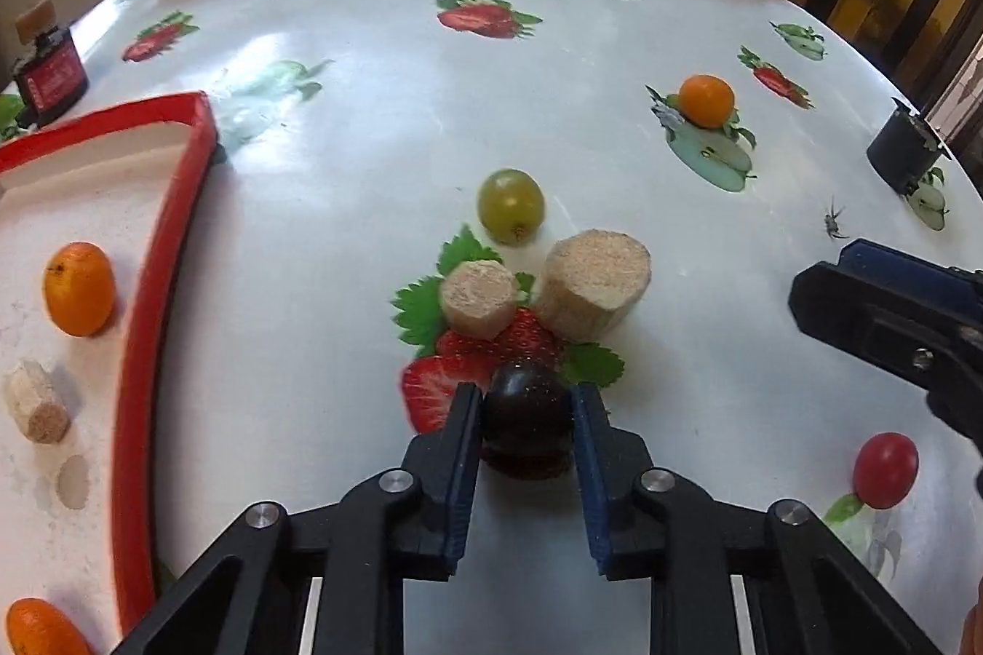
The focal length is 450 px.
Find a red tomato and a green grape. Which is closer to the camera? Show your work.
Red tomato: pixel (888, 458), depth ≈ 12.5 cm
Green grape: pixel (508, 195), depth ≈ 16.0 cm
Compare the depths: 12.5 < 16.0
Closer to the camera: red tomato
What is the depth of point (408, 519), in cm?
7.3
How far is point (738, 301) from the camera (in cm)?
18.1
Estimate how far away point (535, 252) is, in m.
0.17
